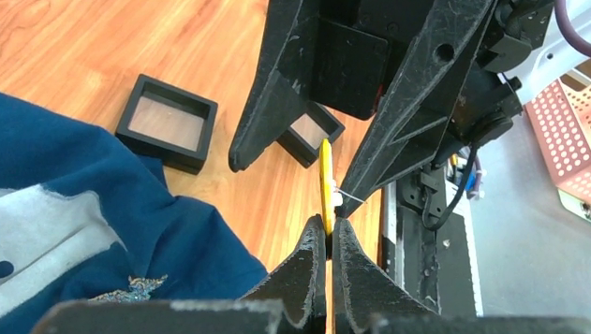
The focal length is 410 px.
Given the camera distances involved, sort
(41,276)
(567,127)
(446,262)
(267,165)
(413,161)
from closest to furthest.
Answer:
(413,161), (41,276), (267,165), (446,262), (567,127)

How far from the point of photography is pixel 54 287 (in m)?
0.233

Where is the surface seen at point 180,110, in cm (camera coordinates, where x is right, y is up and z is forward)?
(-10.2, 5.0, 37.5)

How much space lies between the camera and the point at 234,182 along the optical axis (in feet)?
1.191

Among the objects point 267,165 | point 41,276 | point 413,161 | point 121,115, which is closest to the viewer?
point 413,161

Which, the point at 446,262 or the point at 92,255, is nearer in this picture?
the point at 92,255

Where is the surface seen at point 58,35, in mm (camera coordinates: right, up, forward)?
(-198, 111, 361)

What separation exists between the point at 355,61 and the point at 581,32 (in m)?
0.274

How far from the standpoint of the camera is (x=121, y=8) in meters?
0.409

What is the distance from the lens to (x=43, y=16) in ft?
1.194

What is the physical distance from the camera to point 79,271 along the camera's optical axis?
23.5cm

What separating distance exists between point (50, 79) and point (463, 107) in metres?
0.370

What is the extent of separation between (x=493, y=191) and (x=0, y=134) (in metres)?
0.555

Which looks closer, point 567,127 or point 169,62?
point 169,62

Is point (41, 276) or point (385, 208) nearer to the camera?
point (41, 276)

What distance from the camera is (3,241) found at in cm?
21.6

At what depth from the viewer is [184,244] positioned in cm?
26.0

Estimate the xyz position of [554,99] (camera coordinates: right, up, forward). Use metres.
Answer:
(0.478, 0.125, 0.703)

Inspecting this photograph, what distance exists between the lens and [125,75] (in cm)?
37.0

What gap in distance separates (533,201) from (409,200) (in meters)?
0.286

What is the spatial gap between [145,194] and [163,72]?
0.208 meters

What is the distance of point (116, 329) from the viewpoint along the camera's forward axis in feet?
0.112

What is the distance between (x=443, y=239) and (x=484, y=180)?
17.0cm
